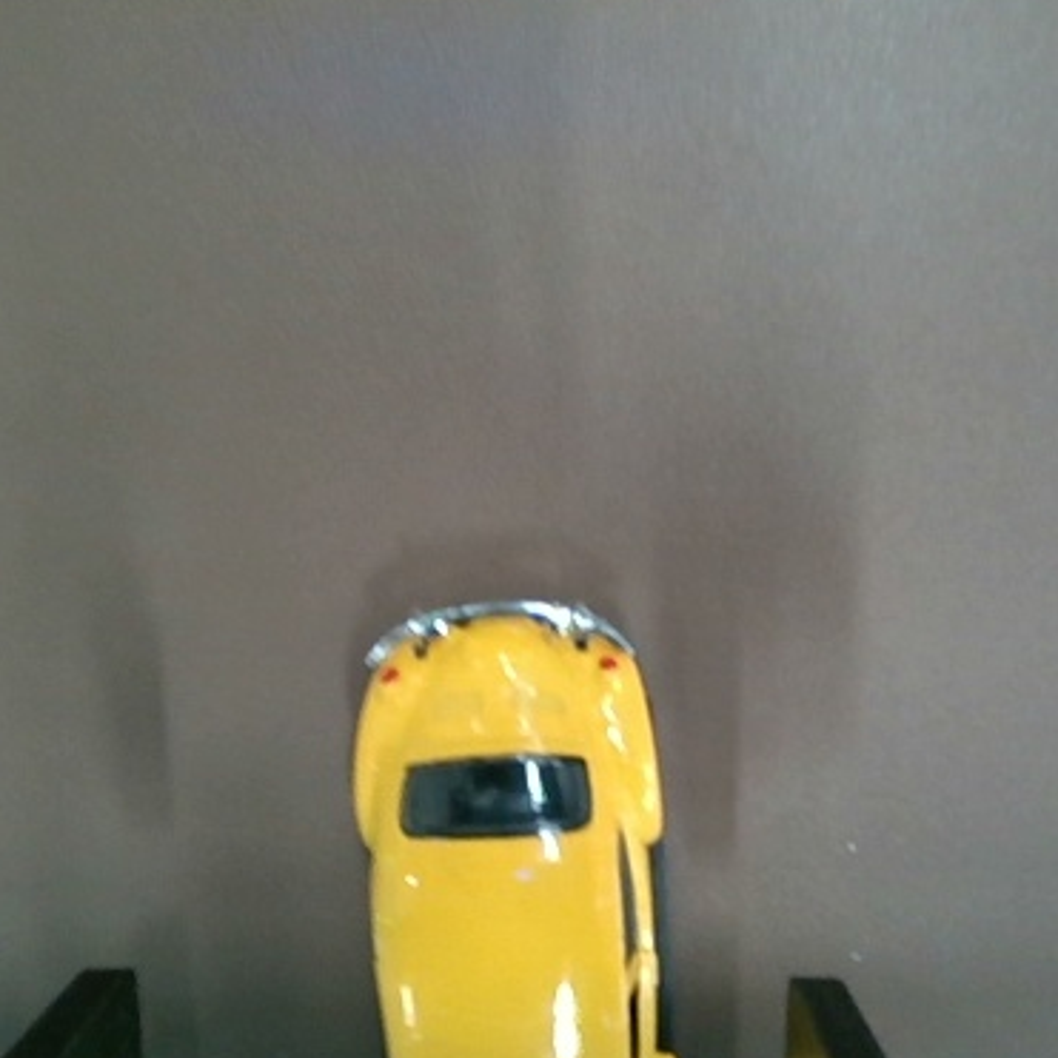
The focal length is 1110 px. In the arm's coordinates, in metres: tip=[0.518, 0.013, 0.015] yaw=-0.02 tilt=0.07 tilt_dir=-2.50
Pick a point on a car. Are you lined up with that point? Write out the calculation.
Car: at (520, 968)
Spot straight below the gripper: (473, 1002)
Offset right in the image: about 0.008 m
Offset up in the image: about 0.014 m
Image right, in the arm's axes = (cos(yaw), sin(yaw)) = (cos(-0.02), sin(-0.02)) = (1.000, -0.020)
Image up, in the arm's axes = (-sin(yaw), cos(yaw)) = (0.020, 1.000)
Move = offset right * image right + offset up * image up = 0.008 * (1.000, -0.020) + 0.014 * (0.020, 1.000) = (0.008, 0.014) m
New position = tip + move = (0.518, 0.013) + (0.008, 0.014) = (0.526, 0.027) m
Distance to move = sqrt(0.008^2 + 0.014^2) = 0.016 m
Lined up (within 0.02 m)? 0.016 < 0.02, so yes
